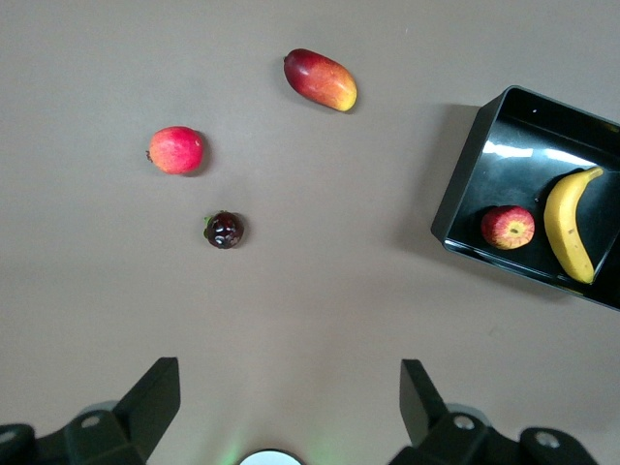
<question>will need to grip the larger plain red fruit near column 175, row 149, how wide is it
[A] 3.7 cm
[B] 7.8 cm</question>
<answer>[B] 7.8 cm</answer>
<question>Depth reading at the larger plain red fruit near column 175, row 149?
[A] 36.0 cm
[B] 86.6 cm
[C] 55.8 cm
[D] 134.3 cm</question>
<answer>[C] 55.8 cm</answer>
